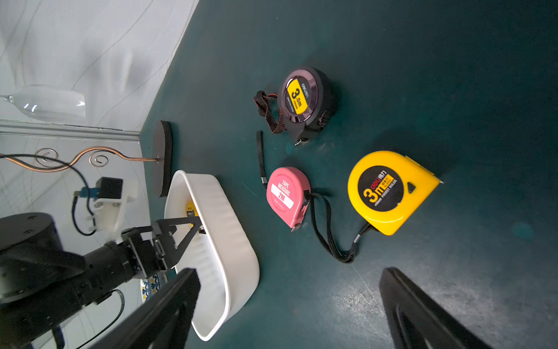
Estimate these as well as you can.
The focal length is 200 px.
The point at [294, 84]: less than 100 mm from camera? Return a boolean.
False
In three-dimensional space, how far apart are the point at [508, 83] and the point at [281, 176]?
197 mm
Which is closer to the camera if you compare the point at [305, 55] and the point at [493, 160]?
The point at [493, 160]
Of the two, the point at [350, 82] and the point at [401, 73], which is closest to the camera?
The point at [401, 73]
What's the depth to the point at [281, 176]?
241 mm
